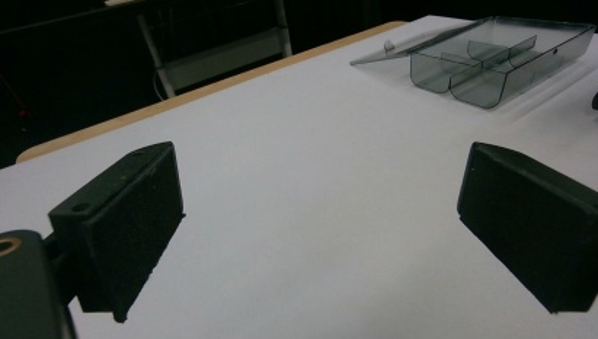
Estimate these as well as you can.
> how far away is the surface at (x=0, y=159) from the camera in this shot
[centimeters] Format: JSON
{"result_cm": 146.6}
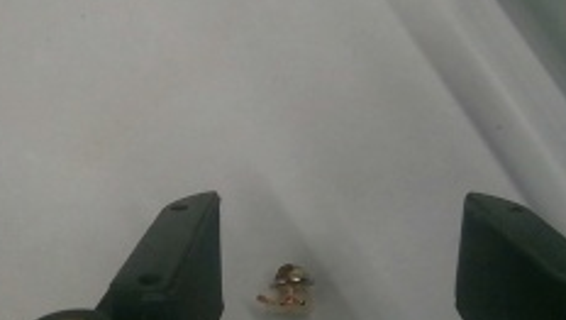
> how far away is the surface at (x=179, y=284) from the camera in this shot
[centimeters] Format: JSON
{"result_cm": 7.1}
